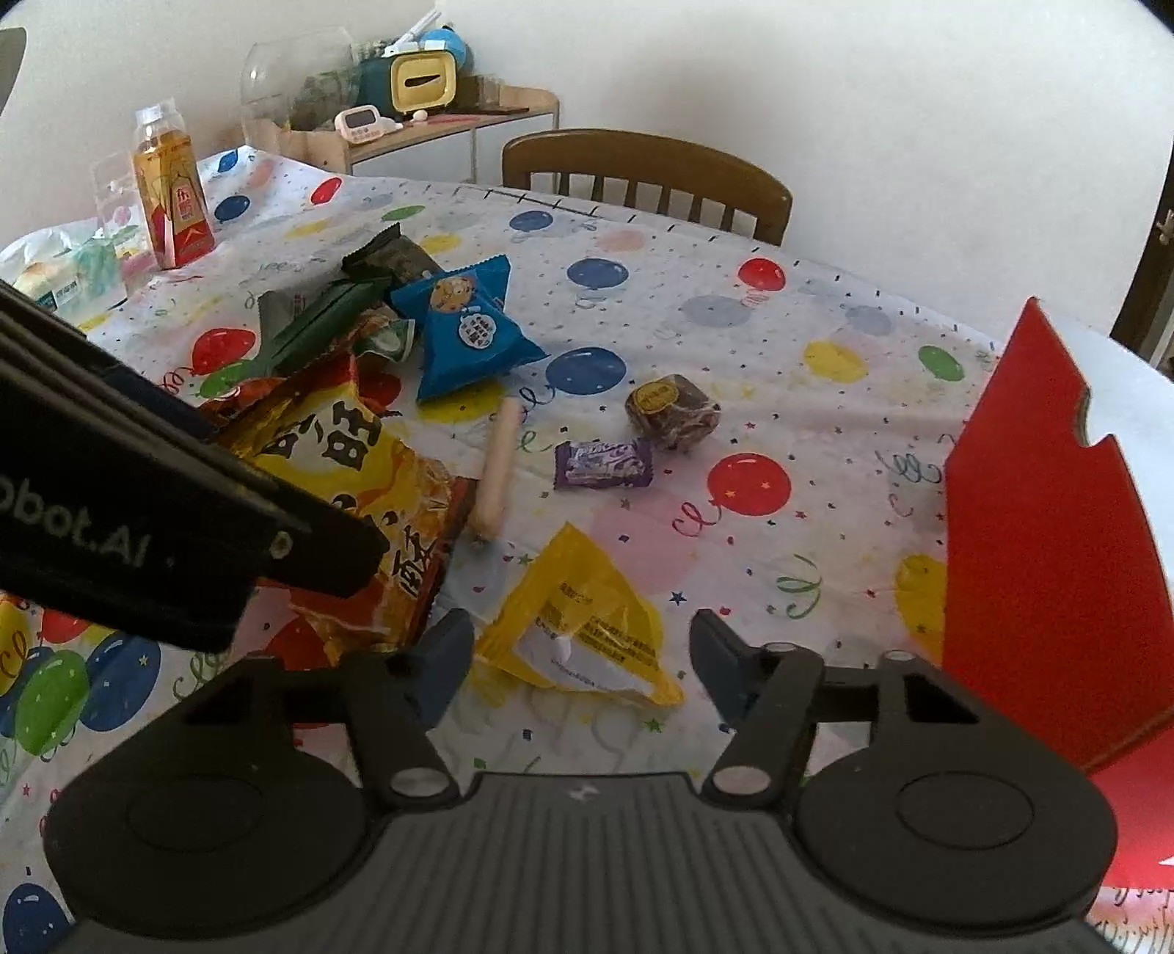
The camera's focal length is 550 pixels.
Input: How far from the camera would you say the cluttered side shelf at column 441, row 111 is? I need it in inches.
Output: 35.0
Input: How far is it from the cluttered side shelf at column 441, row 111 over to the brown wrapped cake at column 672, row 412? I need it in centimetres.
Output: 103.9
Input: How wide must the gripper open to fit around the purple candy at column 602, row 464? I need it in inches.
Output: 0.8
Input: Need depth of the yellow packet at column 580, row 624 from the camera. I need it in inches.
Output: 5.7
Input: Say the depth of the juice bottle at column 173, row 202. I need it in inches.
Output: 14.6
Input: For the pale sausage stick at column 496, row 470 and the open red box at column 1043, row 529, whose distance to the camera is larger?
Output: pale sausage stick
